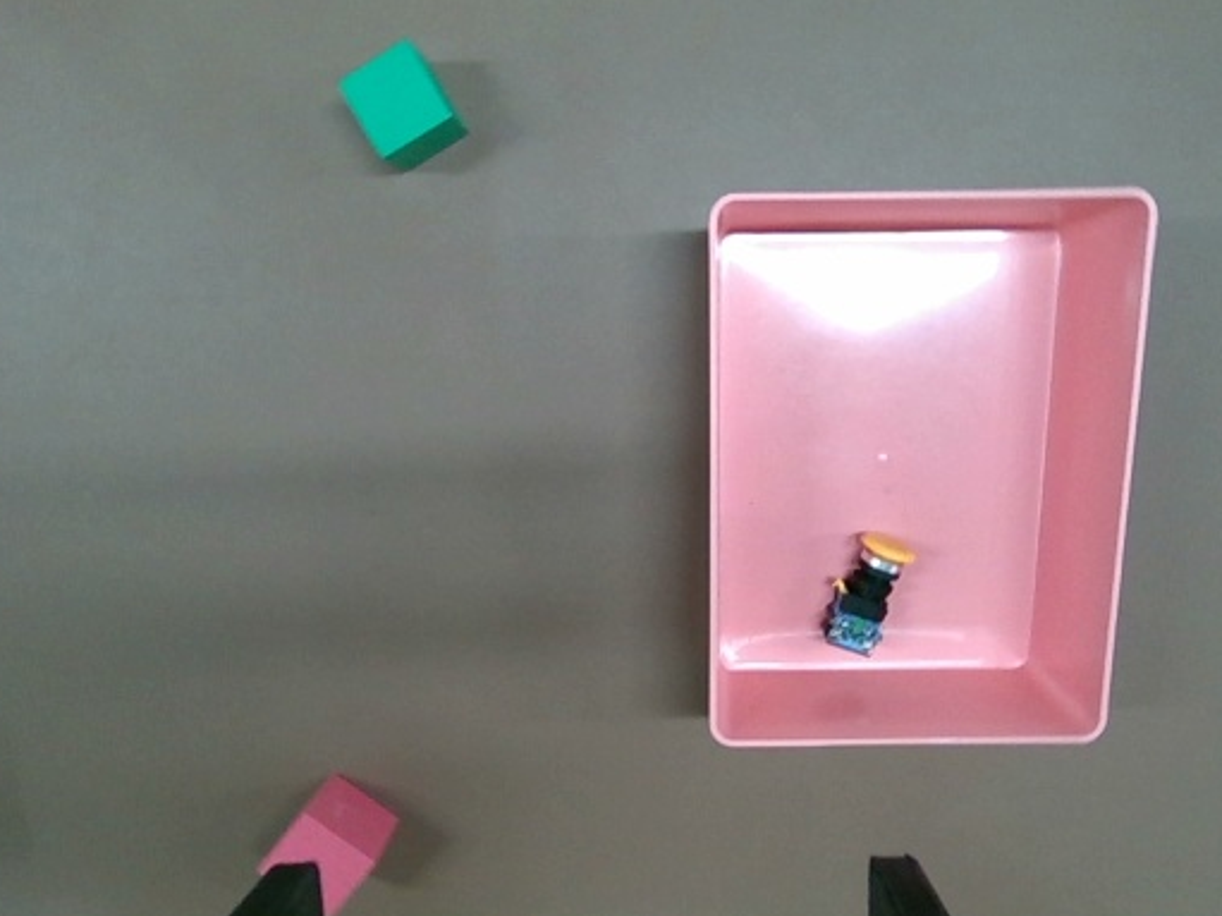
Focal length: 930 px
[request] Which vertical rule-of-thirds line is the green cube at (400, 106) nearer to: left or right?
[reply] left
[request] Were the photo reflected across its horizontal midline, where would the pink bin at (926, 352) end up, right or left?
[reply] right
